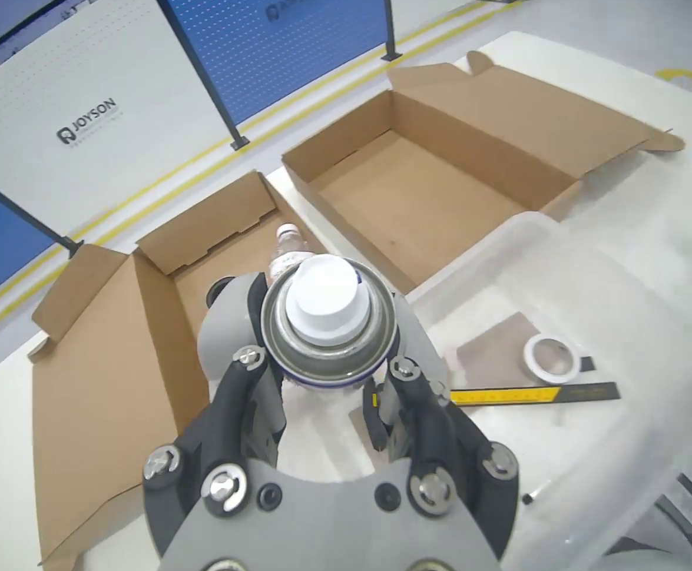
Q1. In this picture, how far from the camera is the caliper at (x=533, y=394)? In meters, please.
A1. It's about 0.261 m away.

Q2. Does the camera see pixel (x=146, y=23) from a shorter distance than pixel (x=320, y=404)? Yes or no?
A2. no

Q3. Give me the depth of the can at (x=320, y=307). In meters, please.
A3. 0.085 m from the camera.

